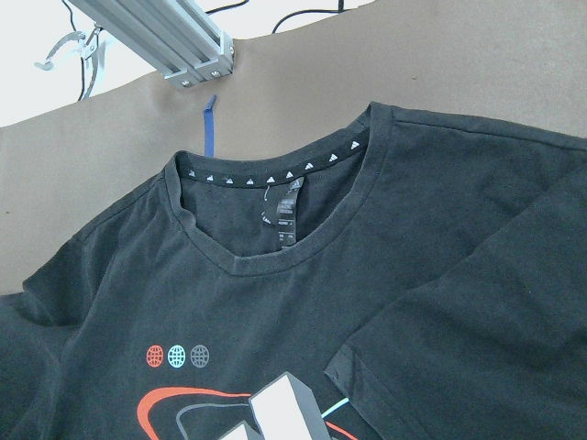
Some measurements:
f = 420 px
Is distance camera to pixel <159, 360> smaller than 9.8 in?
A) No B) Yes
A)
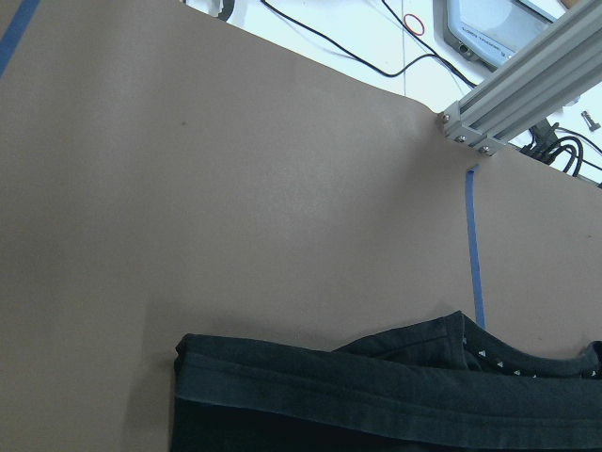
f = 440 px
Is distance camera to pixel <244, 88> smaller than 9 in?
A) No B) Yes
A)
